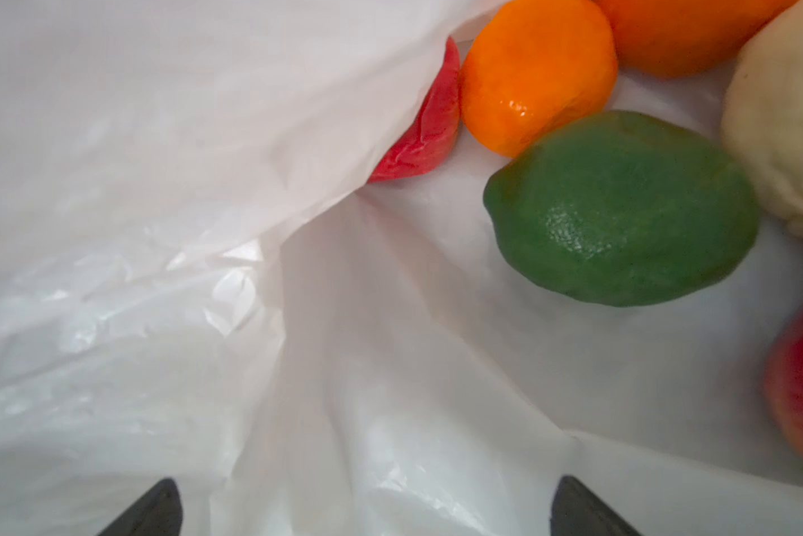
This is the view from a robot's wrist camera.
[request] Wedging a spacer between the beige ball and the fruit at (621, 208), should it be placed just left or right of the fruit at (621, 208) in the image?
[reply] right
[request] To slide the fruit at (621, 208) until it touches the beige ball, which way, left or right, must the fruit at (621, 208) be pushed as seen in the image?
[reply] right
